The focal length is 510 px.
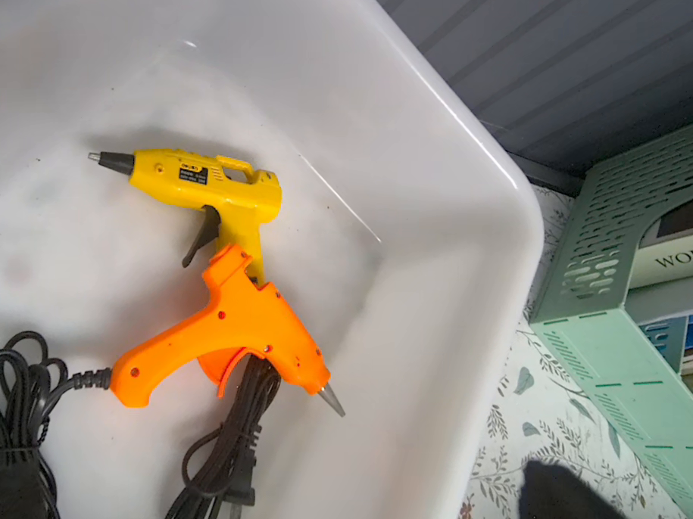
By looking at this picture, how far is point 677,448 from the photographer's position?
0.55 meters

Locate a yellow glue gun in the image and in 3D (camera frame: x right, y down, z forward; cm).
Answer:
(215, 180), at (-8.9, -5.0, 33.0)

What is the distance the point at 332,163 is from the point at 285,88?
68 mm

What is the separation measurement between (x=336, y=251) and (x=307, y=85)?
0.12 metres

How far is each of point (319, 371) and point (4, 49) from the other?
0.24 m

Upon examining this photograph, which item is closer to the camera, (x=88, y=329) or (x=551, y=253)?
(x=88, y=329)

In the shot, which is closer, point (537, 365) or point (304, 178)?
point (304, 178)

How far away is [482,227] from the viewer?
369mm

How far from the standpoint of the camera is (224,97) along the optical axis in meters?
0.38

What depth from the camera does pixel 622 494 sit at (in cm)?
55.2

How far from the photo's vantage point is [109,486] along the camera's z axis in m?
0.28

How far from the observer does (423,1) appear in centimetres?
40.3

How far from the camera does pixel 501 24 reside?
432 millimetres

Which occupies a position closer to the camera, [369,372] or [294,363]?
[294,363]

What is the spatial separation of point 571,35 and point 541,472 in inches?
17.33

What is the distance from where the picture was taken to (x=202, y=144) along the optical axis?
0.36 metres

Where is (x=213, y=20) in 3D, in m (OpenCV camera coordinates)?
(-0.099, -0.167, 0.355)

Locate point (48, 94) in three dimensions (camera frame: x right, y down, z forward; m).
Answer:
(-0.175, -0.090, 0.269)

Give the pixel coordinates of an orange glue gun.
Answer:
(223, 330)
